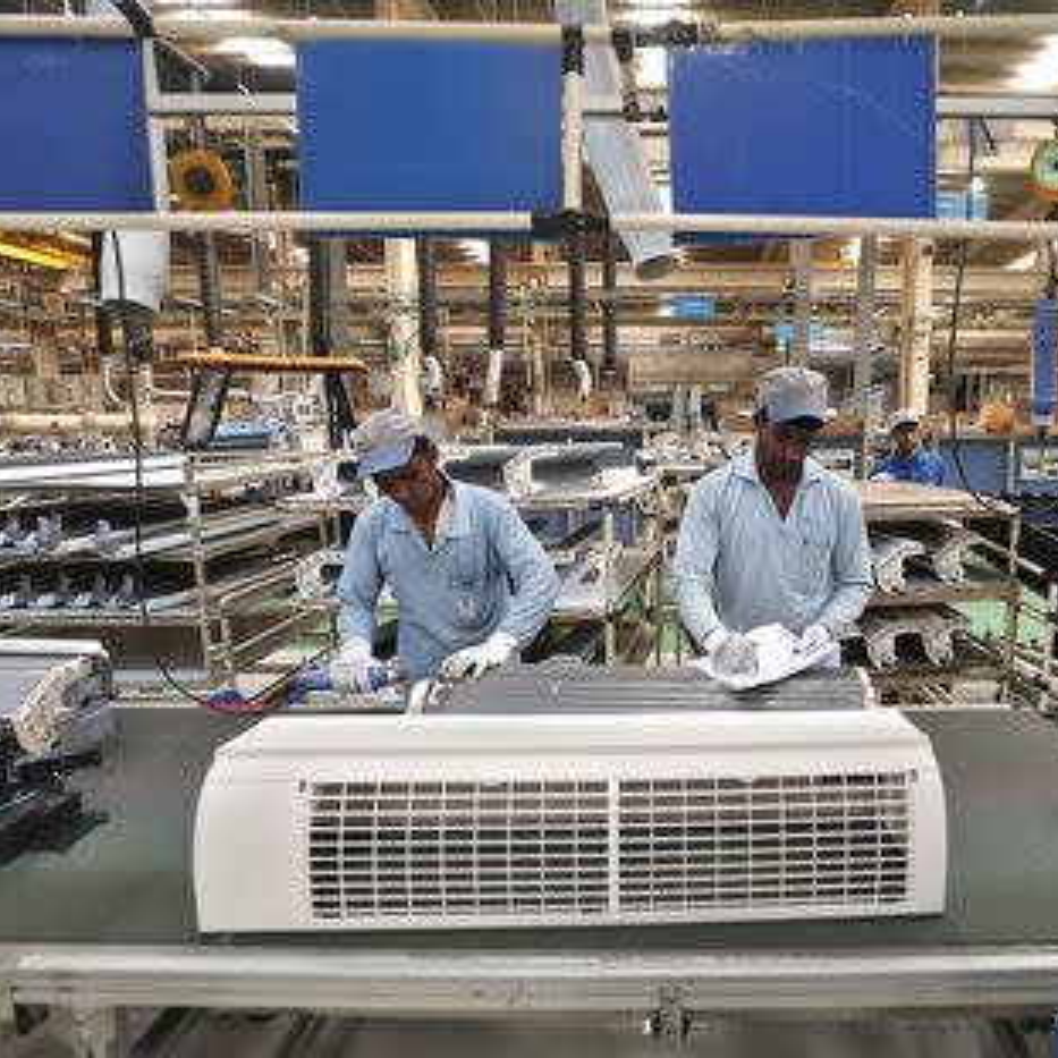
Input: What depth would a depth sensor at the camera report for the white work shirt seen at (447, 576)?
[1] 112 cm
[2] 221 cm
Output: 2
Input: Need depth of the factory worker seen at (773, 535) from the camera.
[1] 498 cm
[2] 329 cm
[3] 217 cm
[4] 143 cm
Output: 3
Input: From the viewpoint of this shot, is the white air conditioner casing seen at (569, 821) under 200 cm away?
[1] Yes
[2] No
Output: 1
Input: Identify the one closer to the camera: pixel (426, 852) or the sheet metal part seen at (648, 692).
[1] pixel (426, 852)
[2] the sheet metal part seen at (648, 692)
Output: 1
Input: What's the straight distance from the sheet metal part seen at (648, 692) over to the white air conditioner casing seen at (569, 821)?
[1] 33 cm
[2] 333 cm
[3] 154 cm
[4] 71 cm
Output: 1
